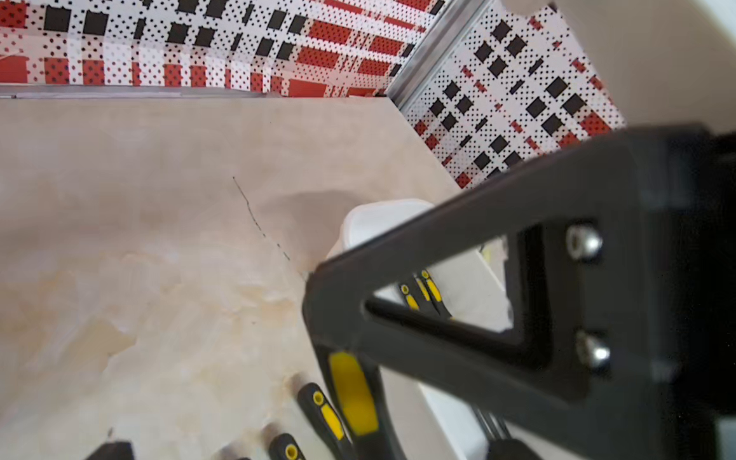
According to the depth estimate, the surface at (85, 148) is thirty-one centimetres from the camera.
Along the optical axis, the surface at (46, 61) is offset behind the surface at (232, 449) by eight centimetres.
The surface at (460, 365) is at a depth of eleven centimetres.
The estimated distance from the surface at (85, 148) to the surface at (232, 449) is twenty-four centimetres.
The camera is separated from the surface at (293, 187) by forty-three centimetres.
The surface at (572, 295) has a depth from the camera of ten centimetres.
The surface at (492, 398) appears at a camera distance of ten centimetres.
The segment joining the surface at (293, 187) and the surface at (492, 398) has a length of thirty-five centimetres.
